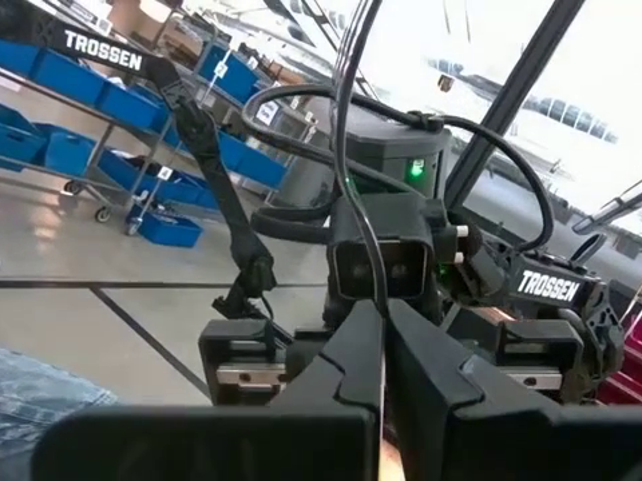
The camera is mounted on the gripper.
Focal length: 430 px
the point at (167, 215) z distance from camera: 372.7 cm.
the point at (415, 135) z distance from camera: 24.1 cm.
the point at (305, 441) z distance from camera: 3.5 cm.
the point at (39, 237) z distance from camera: 259.3 cm.
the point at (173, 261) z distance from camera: 342.7 cm.
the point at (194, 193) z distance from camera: 386.5 cm.
